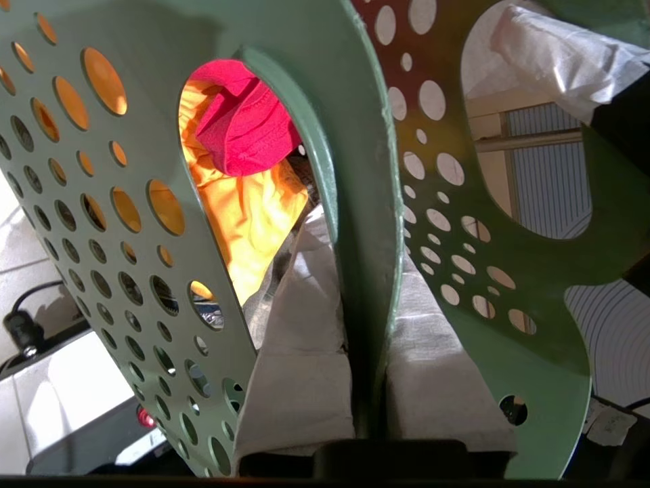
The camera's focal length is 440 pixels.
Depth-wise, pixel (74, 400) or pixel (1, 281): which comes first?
The nearer one is pixel (74, 400).
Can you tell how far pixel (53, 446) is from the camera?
Somewhere near 503mm.
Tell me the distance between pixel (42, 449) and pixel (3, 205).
approx 379mm
